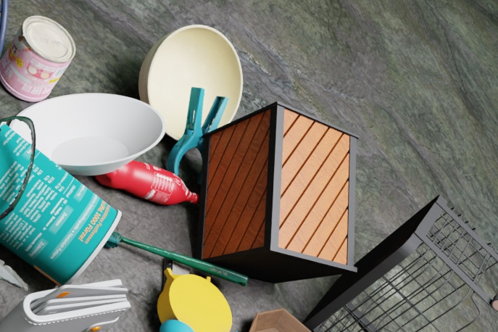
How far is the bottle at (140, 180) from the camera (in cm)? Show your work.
Opposite edges: (110, 172), (197, 202)
Real size ≈ 11.3 cm
Size in the image = √((197 − 110)² + (202 − 172)²) = 92 px
Focal length ≈ 670 px
Distance from the camera = focal length × real size ÷ size in the image = 670 × 11.3 ÷ 92 = 82.3 cm
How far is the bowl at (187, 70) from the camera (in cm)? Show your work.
Opposite edges: (177, 28), (177, 139)
Real size ≈ 14.9 cm
Size in the image = 139 − 28 = 111 px
Distance from the camera = focal length × real size ÷ size in the image = 670 × 14.9 ÷ 111 = 89.9 cm
